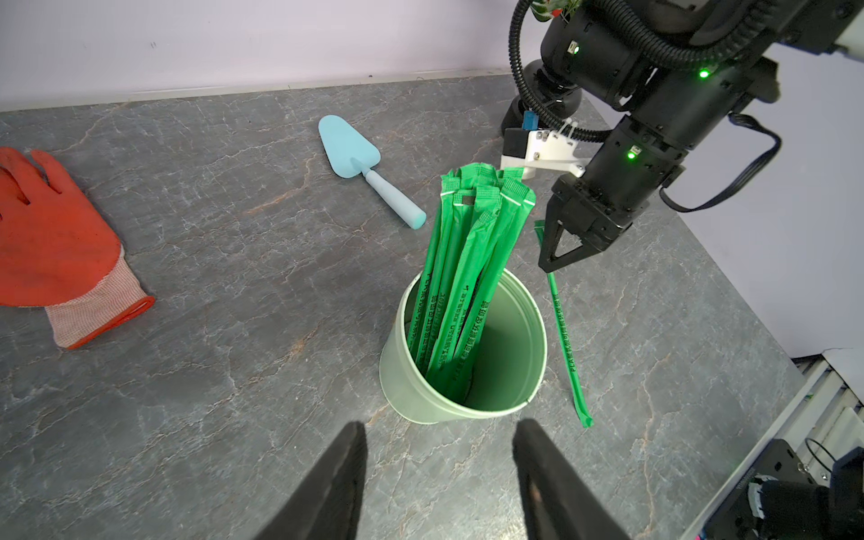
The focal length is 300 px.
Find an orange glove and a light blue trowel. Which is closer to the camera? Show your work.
Orange glove: pixel (91, 299), depth: about 28.5 cm
Light blue trowel: pixel (352, 154), depth: about 42.5 cm
Depths: 28.5 < 42.5
Answer: orange glove
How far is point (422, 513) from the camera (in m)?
0.28
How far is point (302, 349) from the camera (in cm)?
31.7
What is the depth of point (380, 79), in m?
0.52
